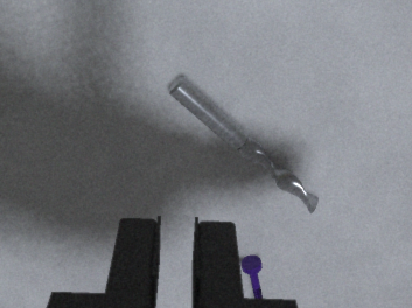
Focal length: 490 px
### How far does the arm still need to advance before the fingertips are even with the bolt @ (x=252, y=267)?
5.9 centimetres along the approach axis.

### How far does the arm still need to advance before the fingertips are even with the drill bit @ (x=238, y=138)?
5.9 centimetres along the approach axis.

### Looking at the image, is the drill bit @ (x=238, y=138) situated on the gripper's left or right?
Right, no doubt.

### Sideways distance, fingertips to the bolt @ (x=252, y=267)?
It comes to 3.2 centimetres to the right.

